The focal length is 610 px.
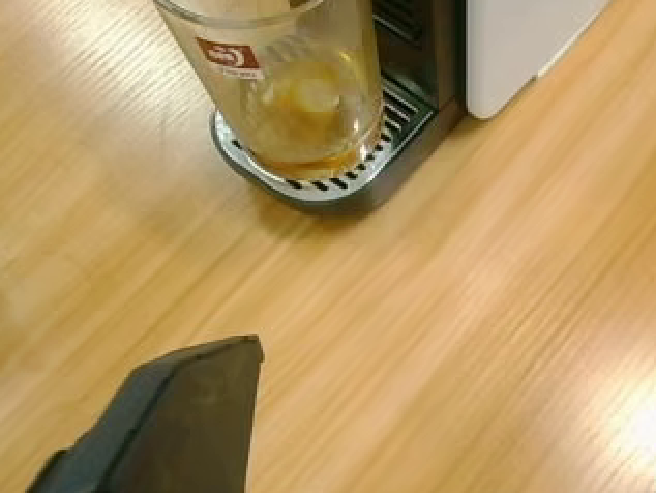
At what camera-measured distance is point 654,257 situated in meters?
0.262

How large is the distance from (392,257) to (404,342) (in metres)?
0.042

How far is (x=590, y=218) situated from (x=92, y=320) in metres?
0.227

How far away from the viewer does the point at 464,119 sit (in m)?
0.316

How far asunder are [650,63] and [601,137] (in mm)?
54

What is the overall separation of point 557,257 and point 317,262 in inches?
4.29

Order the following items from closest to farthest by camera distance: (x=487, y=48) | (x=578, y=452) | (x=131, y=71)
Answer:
(x=578, y=452) < (x=487, y=48) < (x=131, y=71)

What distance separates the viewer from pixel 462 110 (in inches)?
12.08

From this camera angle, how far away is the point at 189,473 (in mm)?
97

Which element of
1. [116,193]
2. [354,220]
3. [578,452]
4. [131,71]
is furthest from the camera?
[131,71]

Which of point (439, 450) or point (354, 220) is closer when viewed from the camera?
point (439, 450)

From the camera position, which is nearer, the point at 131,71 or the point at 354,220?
the point at 354,220

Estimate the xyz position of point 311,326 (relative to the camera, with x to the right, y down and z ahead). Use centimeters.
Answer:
(-0.8, 3.4, 27.6)

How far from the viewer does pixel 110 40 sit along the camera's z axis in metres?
0.372

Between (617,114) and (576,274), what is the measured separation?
91mm

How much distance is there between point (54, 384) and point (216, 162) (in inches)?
4.83

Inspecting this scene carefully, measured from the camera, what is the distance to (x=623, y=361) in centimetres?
24.2

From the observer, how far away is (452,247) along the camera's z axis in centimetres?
28.3

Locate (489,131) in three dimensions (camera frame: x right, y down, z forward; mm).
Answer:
(79, -57, 310)

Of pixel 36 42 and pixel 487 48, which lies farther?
pixel 36 42

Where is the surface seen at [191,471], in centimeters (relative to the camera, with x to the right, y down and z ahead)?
(-2.1, 3.4, 9.7)

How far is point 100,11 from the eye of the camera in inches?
15.10

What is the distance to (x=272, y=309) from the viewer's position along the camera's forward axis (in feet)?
0.928
